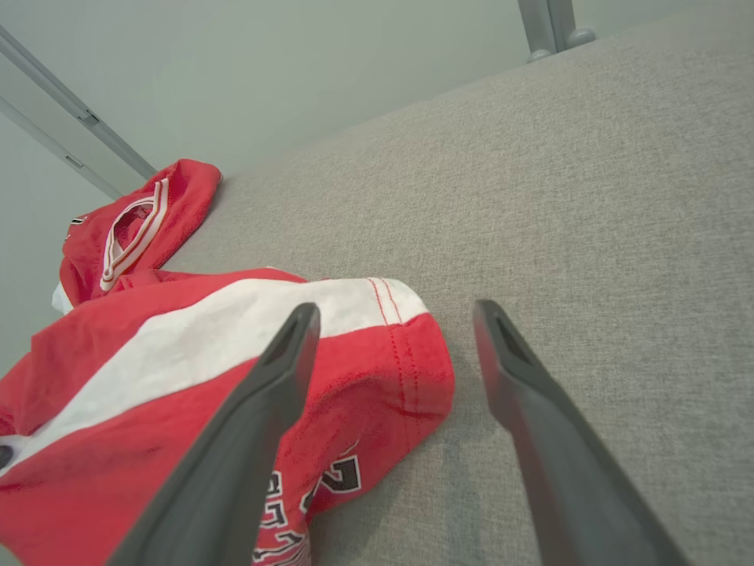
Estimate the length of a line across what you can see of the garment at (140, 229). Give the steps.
Actual size ≈ 19.6 cm
Edge pixels: (60, 274), (215, 188)
Size in pixels = √((215 − 60)² + (274 − 188)²) = 177 px
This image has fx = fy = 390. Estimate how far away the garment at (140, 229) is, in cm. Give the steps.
Depth = focal length × actual size ÷ size in pixels = 390 × 19.6 ÷ 177 = 43.2 cm
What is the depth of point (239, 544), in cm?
5.9
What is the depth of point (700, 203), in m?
0.162
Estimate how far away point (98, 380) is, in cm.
16.3
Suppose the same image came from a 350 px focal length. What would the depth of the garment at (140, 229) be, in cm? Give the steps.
Depth = focal length × actual size ÷ size in pixels = 350 × 19.6 ÷ 177 = 38.8 cm
